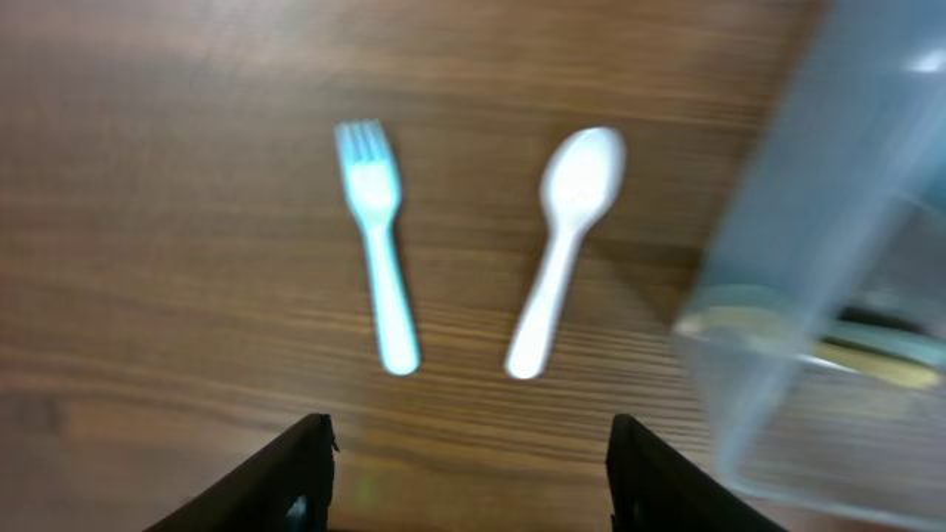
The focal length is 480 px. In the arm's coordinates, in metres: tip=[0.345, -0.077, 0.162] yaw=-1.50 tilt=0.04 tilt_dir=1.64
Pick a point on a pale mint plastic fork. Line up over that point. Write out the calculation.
Pale mint plastic fork: at (370, 169)
Spot straight below the gripper: (488, 185)
Offset right in the picture ~ -0.059 m
Offset up in the picture ~ 0.010 m
Picture right, in the arm's axes = (cos(yaw), sin(yaw)) = (cos(-1.50), sin(-1.50)) = (0.071, -0.997)
Picture up, in the arm's axes = (-sin(yaw), cos(yaw)) = (0.997, 0.071)
Move = offset right * picture right + offset up * picture up = -0.059 * (0.071, -0.997) + 0.010 * (0.997, 0.071) = (0.006, 0.060) m
Goal = tip + move = (0.345, -0.077) + (0.006, 0.060) = (0.351, -0.017) m
Distance to move = sqrt(0.006**2 + 0.060**2) = 0.060 m
Lined up already (within 0.02 m)? 0.060 >= 0.02, so no
